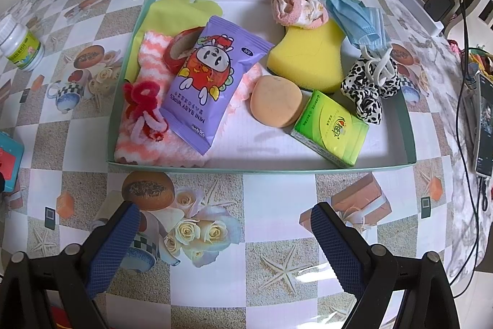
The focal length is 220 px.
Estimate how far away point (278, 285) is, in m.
0.160
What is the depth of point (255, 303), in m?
0.155
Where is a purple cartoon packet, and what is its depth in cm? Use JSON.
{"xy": [226, 50], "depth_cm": 15.3}
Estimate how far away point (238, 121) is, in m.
0.206
